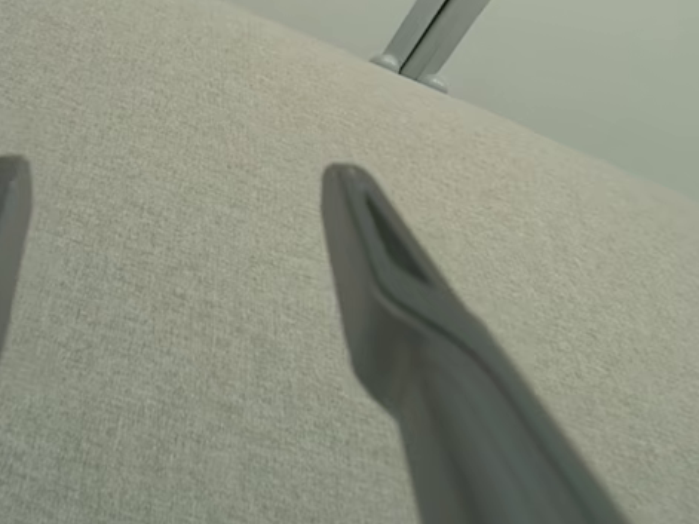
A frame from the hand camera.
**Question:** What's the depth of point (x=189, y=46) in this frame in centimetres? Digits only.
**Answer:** 39.6

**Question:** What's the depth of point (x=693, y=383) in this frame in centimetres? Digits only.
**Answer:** 40.5

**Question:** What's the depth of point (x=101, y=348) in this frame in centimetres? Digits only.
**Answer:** 23.5

